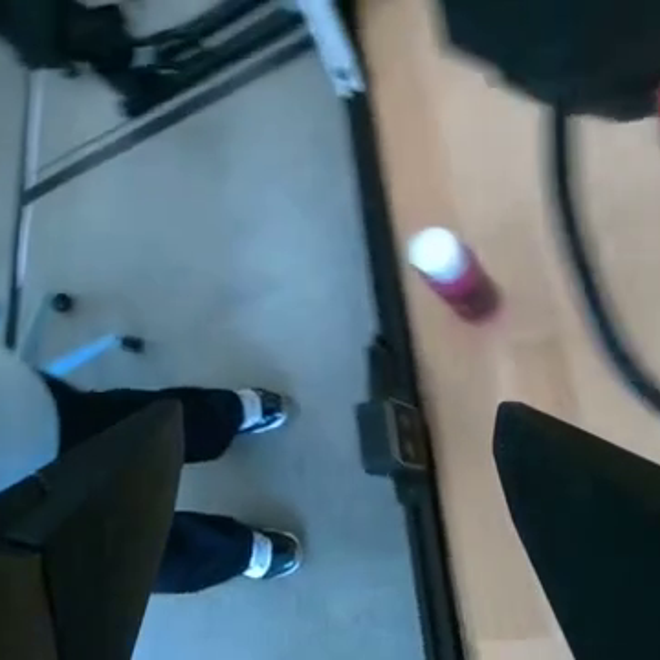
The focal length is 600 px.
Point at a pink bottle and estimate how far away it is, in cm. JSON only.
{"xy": [444, 259], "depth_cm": 34.1}
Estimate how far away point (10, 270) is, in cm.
225.1
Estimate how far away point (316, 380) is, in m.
1.45
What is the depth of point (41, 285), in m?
2.12
